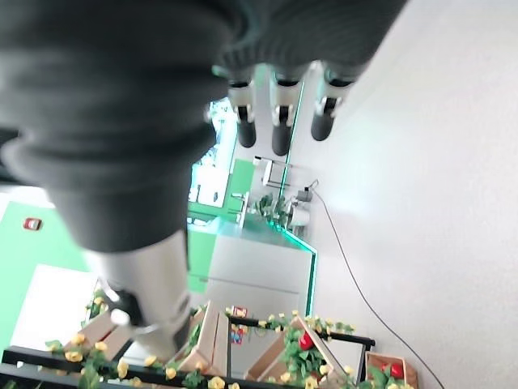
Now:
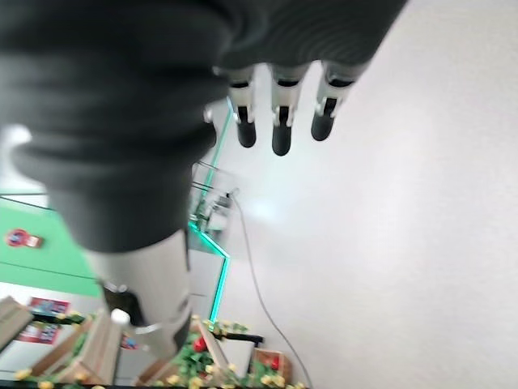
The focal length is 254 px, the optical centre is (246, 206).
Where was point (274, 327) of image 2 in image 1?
[387, 328]
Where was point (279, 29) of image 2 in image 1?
on the gripper
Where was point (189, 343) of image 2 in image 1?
[293, 340]
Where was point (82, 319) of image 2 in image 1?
[196, 311]
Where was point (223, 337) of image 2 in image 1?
[328, 336]
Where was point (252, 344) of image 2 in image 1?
[362, 346]
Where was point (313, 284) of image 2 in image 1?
[438, 278]
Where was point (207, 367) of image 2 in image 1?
[321, 367]
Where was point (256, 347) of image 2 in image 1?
[367, 350]
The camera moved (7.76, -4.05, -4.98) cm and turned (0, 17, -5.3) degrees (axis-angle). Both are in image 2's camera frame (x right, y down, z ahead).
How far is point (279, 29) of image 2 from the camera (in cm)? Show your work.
Match in image 1: it moves with the camera, so can't triangulate
Depth ≈ 7.9 cm
